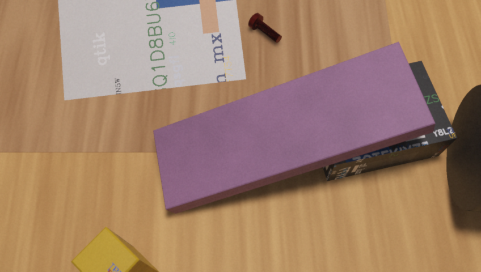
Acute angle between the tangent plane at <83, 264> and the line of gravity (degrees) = 90
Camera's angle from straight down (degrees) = 24
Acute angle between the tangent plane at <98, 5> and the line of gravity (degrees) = 75
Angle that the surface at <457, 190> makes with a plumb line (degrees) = 0
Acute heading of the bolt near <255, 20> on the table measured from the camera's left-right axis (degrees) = 45
